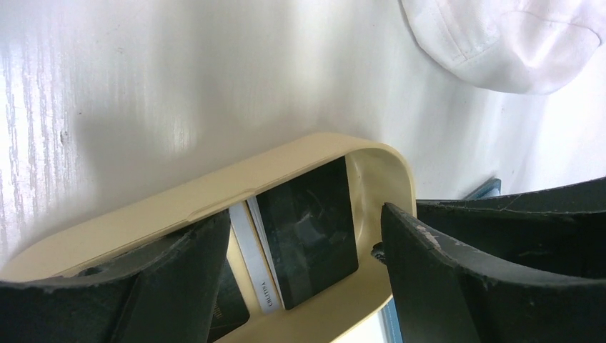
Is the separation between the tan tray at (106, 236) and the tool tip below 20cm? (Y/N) Y
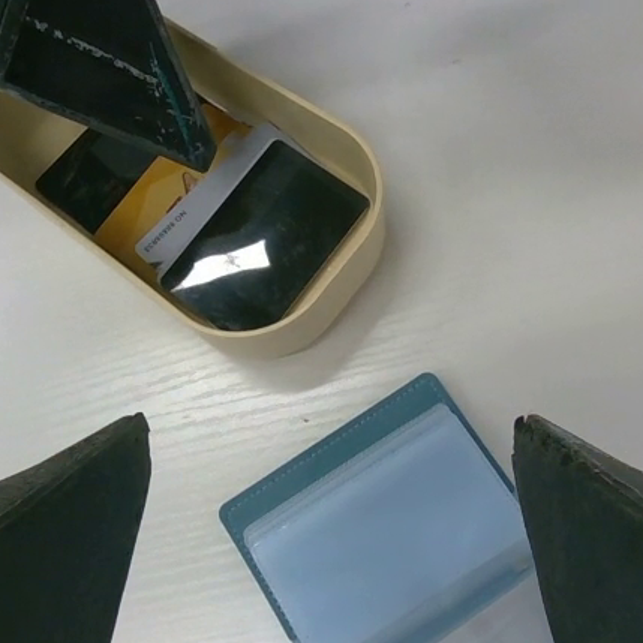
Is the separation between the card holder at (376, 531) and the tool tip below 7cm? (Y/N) N
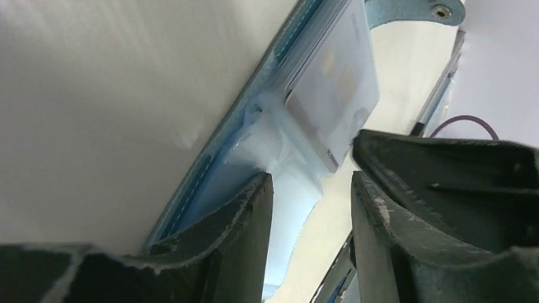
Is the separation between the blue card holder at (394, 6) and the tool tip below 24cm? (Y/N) Y
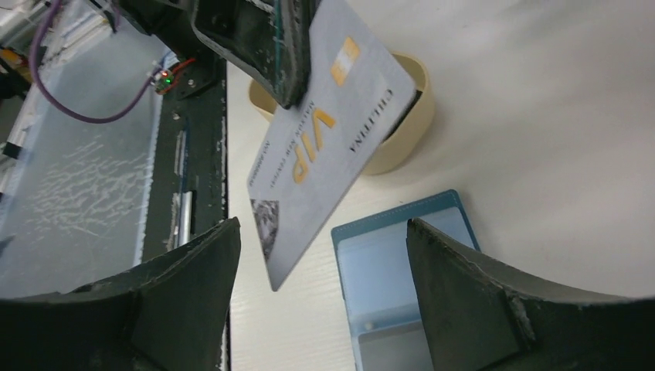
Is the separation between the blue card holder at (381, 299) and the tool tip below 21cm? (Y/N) Y
